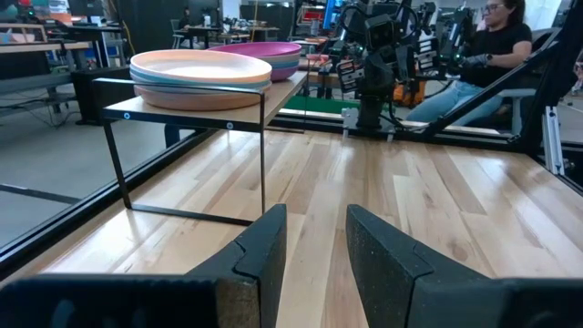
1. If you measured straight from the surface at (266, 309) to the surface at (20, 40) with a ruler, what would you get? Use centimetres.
403.5 cm.
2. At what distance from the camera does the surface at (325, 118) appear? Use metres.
0.816 m.
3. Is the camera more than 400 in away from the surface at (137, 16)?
No.
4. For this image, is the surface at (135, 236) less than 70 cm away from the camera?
Yes.
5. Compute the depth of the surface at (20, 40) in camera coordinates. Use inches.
111.9 in.
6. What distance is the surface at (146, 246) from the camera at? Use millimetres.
351 mm.
